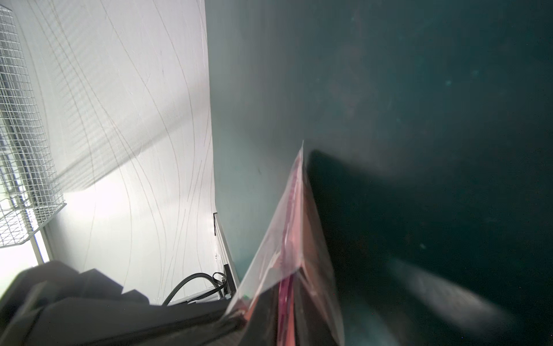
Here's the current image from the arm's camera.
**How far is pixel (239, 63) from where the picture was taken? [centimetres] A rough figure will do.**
25 centimetres

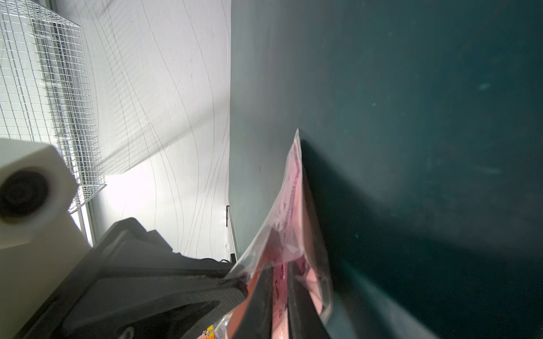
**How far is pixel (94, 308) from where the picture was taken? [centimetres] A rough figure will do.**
9 centimetres

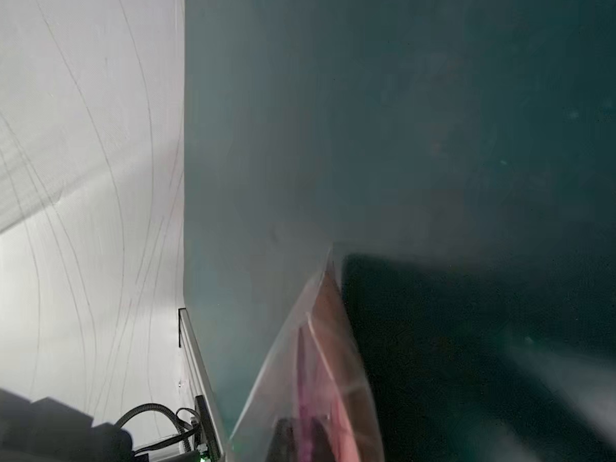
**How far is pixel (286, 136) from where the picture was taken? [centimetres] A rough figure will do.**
20 centimetres

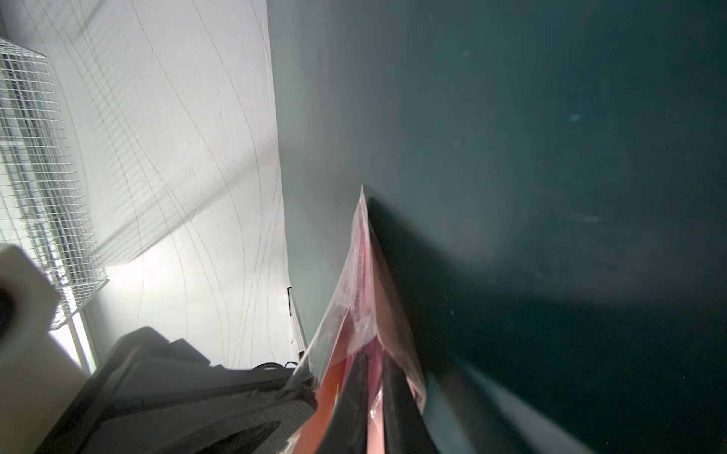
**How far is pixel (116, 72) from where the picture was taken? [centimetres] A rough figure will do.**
46 centimetres

